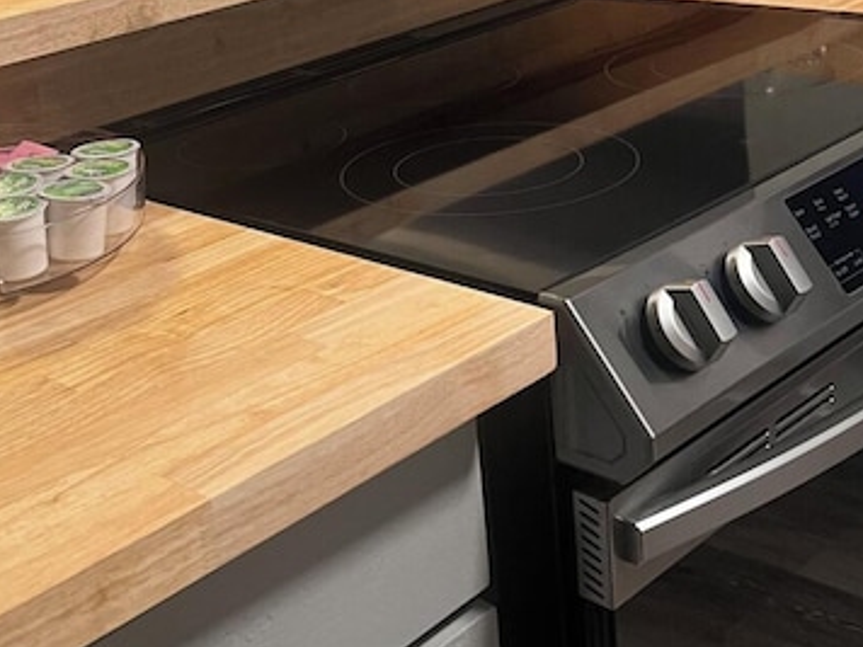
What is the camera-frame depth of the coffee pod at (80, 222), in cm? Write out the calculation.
Opposite edges: (75, 175), (75, 268)
True size across the view ~ 6.7 cm
Size in pixels = 268 - 175 = 93 px
Focal length ~ 1540 px
Depth = focal length * true size / size in pixels = 1540 * 6.7 / 93 = 110.9 cm
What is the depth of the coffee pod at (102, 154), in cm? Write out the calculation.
Opposite edges: (72, 148), (143, 157)
True size across the view ~ 5.7 cm
Size in pixels = sqrt((143 - 72)**2 + (157 - 148)**2) = 72 px
Depth = focal length * true size / size in pixels = 1540 * 5.7 / 72 = 121.9 cm
